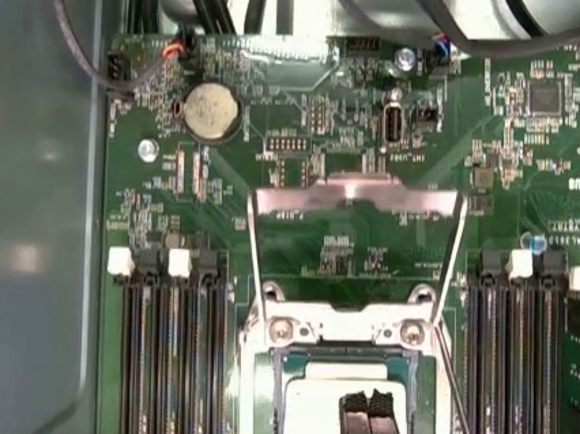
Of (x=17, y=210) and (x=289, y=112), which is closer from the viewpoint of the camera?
(x=17, y=210)

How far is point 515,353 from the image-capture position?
18.9 centimetres

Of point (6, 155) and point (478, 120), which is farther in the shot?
point (478, 120)

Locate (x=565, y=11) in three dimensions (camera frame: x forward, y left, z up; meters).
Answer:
(0.207, -0.110, 0.082)

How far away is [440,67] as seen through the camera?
18.7cm

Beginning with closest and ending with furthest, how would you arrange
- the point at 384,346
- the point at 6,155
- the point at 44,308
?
the point at 6,155 < the point at 44,308 < the point at 384,346

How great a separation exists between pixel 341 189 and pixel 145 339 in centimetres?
8.9

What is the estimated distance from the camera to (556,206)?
0.633 ft

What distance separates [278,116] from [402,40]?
56mm

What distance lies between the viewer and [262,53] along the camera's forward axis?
200 mm

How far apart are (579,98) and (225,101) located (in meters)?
0.130

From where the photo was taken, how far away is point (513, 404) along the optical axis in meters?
0.190

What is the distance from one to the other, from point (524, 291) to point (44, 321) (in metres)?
0.159

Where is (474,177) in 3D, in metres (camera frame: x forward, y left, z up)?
(0.193, -0.067, 0.014)

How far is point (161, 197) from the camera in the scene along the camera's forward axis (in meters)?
0.201

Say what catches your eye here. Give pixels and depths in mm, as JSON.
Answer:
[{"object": "square silver-grey cpu", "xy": [312, 411], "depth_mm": 188}]

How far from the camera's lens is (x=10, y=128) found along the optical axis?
0.148 m

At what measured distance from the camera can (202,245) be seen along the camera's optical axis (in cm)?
20.0
